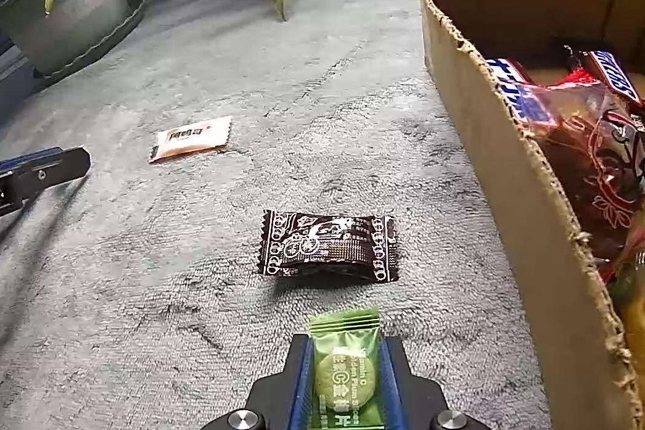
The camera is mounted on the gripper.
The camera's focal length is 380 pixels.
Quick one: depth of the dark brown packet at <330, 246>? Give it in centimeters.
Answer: Somewhere near 14.0 cm.
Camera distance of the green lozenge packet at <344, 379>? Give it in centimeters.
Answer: About 12.2 cm.
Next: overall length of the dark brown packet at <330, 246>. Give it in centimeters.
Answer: 5.3 cm.
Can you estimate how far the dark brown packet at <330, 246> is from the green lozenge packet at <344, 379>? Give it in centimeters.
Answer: About 4.9 cm apart.
